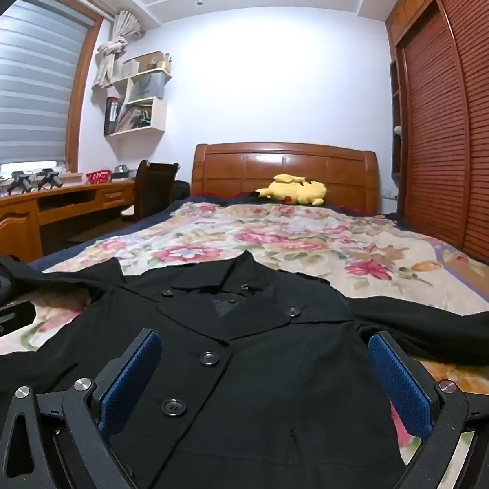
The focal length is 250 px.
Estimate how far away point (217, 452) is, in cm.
15.2
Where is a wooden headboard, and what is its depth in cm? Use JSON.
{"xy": [225, 170], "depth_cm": 188.3}
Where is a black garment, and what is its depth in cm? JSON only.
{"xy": [283, 428], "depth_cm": 18.1}
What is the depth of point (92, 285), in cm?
37.3
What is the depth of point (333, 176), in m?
1.794
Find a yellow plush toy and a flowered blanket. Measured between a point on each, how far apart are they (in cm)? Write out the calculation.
Yellow plush toy: pixel (288, 188), depth ≈ 164.9 cm
Flowered blanket: pixel (365, 256), depth ≈ 73.7 cm
Difference in the image plane ≈ 49.4 cm
Depth difference = 164.9 − 73.7 = 91.2 cm
Straight-line distance = √(difference in the image plane² + depth difference²) = √(49.4² + 91.2²) = 103.7 cm
